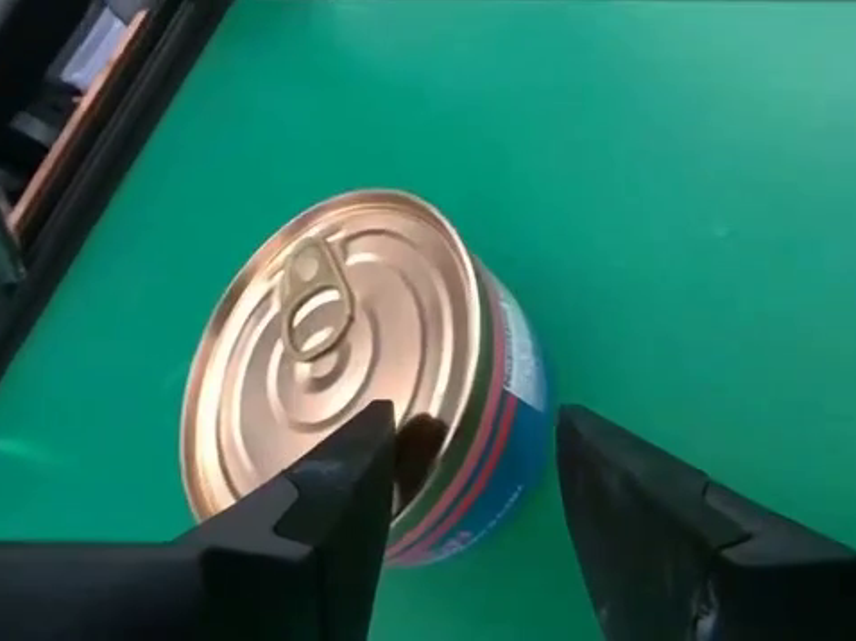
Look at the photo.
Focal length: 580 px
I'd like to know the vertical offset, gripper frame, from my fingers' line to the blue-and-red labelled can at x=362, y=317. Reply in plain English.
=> 14 mm up.
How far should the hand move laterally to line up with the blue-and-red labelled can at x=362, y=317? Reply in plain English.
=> Approximately 24 mm to the left.
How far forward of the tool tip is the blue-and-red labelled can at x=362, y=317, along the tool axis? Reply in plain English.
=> 20 mm or so.
